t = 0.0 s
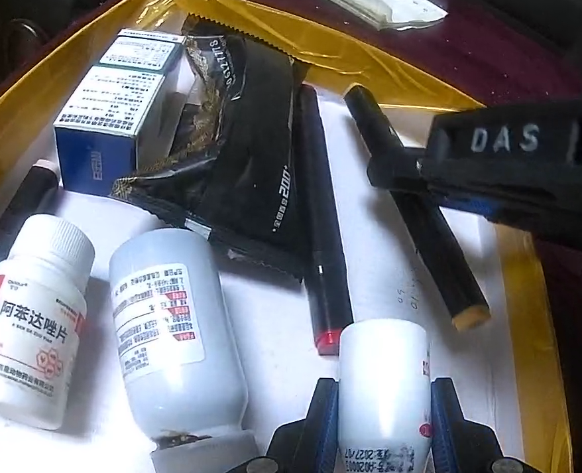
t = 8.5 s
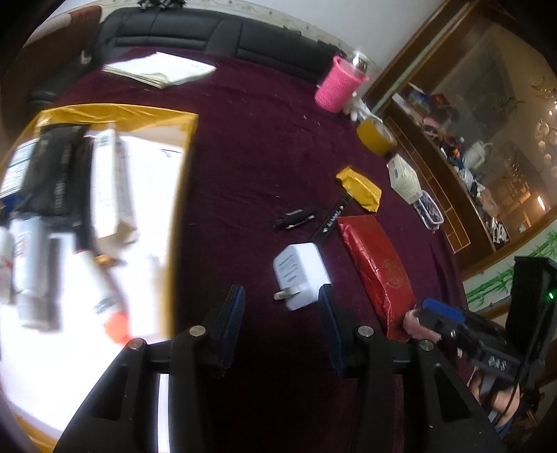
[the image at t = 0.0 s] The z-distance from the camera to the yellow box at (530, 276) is 15.0 cm.
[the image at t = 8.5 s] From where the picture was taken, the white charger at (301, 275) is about 16.3 cm away.
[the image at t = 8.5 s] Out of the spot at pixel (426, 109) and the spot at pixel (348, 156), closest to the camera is the spot at pixel (348, 156).
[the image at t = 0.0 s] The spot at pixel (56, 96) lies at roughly 14.7 cm from the camera.
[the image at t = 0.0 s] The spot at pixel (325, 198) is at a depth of 16.0 cm.
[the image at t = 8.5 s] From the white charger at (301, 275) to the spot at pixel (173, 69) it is 44.6 cm.
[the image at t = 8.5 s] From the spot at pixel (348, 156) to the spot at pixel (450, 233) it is 87.6 cm.
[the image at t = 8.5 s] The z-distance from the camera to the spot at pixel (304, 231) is 23.3 cm.
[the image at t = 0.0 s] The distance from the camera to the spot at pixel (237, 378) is 10.3 cm.
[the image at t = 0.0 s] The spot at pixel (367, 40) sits 31.3 cm from the camera.
